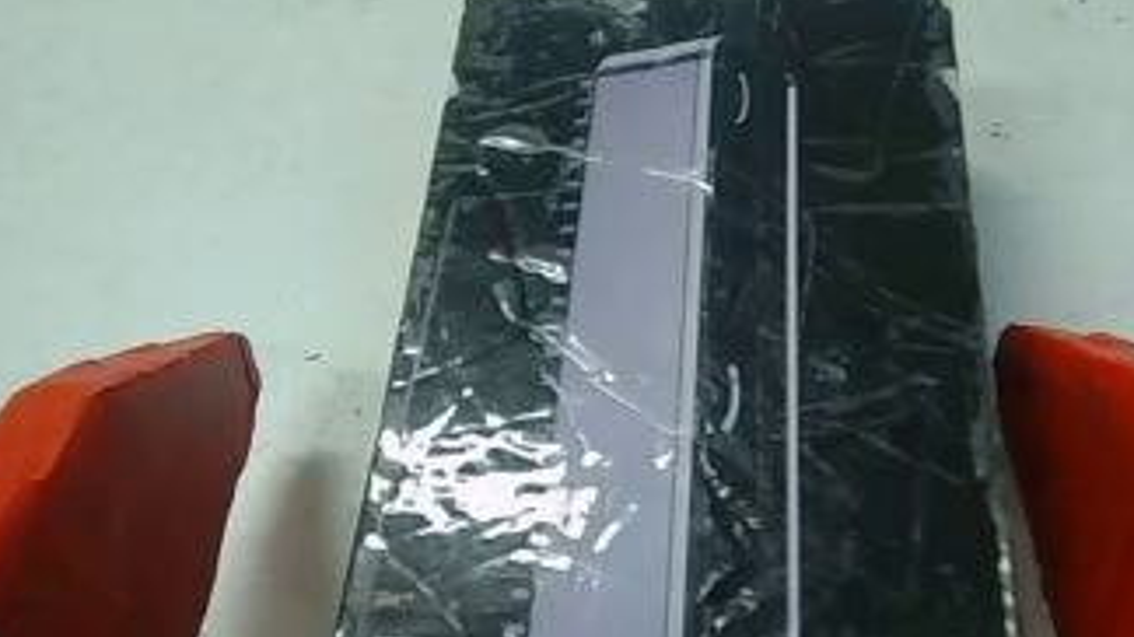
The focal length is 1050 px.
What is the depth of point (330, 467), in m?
0.146
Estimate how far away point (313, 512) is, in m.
0.143
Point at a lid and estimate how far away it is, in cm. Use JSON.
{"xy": [680, 390], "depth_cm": 10.9}
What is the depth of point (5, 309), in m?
0.162
